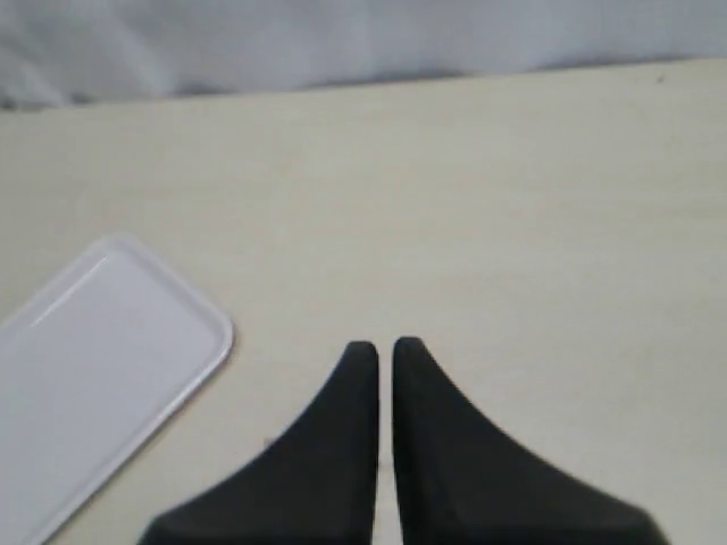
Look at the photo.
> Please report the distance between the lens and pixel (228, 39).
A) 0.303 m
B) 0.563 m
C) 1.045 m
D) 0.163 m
B) 0.563 m
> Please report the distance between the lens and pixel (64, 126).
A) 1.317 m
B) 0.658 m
B) 0.658 m
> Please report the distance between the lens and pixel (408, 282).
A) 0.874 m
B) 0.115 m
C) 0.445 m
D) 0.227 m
C) 0.445 m
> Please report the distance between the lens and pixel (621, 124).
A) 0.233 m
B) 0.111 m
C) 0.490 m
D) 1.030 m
C) 0.490 m
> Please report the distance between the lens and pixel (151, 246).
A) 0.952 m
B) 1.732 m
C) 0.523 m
C) 0.523 m
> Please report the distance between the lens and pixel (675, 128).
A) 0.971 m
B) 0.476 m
B) 0.476 m
